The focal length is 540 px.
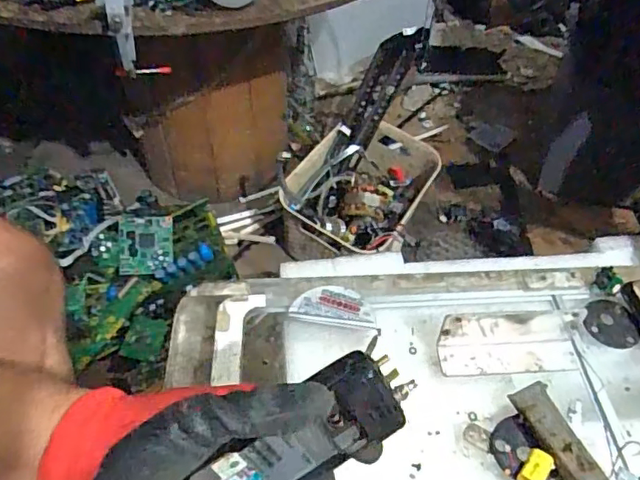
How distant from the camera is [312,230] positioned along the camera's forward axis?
0.866m

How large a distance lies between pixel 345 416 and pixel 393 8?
3.958ft

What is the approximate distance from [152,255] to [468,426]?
1.953 feet

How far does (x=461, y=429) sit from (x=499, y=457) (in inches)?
1.44

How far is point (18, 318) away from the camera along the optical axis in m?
0.408

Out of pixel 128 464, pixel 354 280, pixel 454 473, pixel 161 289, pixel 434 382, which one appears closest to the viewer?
pixel 128 464

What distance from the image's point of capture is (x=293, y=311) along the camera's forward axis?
537 mm

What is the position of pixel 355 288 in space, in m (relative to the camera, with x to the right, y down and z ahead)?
(0.038, 0.049, 0.557)

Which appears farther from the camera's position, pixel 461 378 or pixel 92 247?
pixel 92 247

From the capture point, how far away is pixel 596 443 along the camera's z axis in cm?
45.3

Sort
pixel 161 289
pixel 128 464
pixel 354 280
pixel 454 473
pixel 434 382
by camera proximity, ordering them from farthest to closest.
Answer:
pixel 161 289, pixel 354 280, pixel 434 382, pixel 454 473, pixel 128 464

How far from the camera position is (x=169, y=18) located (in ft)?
1.905

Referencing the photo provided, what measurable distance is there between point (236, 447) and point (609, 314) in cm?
41.5

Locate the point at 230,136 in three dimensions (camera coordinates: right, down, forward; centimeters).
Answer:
(-15.7, -18.5, 96.6)

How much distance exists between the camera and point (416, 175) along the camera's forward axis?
1007 mm

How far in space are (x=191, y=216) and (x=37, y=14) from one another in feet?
1.401

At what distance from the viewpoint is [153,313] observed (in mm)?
867

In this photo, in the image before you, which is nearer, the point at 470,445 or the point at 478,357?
the point at 470,445

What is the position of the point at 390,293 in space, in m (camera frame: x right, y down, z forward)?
(0.075, 0.055, 0.558)

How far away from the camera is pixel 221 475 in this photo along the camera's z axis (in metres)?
0.298

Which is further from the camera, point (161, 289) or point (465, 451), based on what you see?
point (161, 289)

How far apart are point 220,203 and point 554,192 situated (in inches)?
26.61

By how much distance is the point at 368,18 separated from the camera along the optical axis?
4.287 ft
